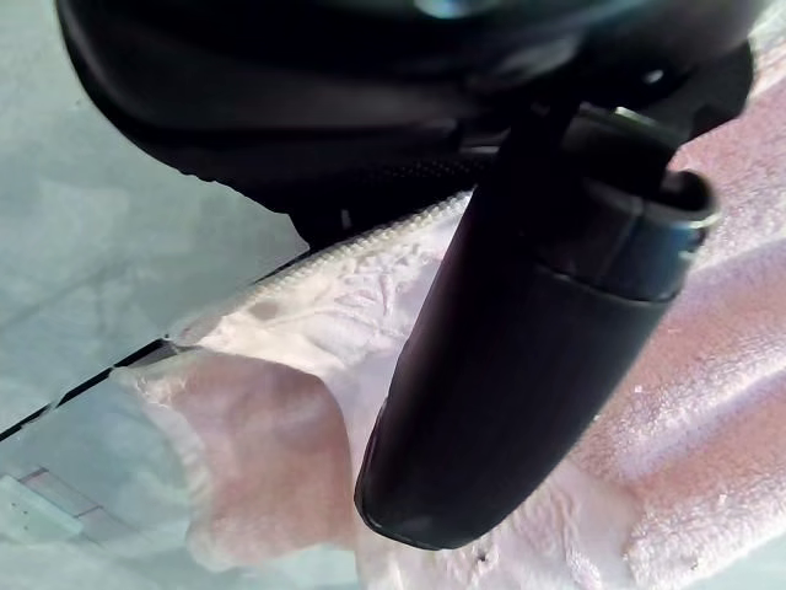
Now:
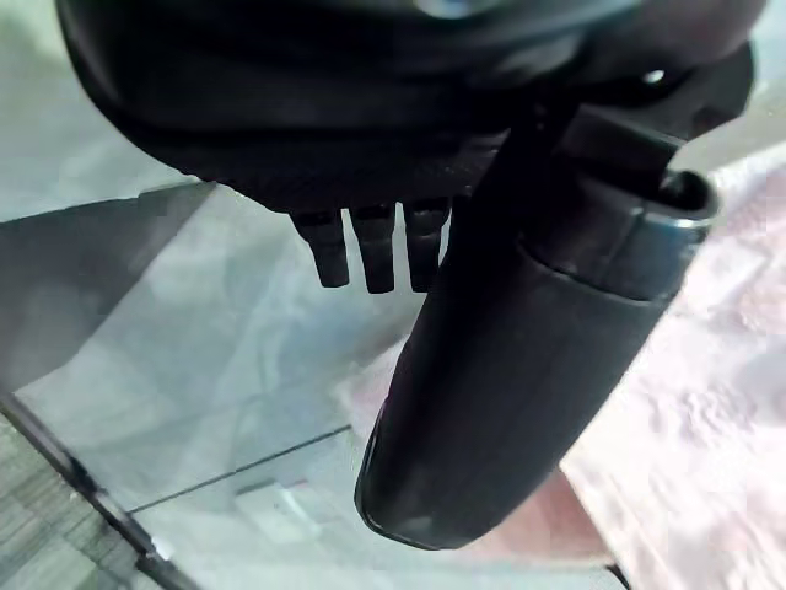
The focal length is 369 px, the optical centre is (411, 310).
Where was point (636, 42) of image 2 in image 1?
on the gripper
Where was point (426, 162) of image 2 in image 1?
on the gripper
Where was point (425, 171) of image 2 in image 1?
on the gripper
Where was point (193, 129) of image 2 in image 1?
on the gripper
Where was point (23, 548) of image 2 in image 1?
out of view
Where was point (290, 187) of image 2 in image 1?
on the gripper
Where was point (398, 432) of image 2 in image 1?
on the gripper
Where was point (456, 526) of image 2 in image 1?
on the gripper
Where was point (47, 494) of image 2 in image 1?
out of view
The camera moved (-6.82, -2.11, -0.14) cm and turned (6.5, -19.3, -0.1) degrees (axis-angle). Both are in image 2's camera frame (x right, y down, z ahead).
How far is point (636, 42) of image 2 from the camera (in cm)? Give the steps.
In image 1: it moves with the camera, so can't triangulate
Depth by eye ≈ 4.3 cm
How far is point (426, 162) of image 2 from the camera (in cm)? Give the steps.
In image 1: it moves with the camera, so can't triangulate
Depth by eye ≈ 6.6 cm
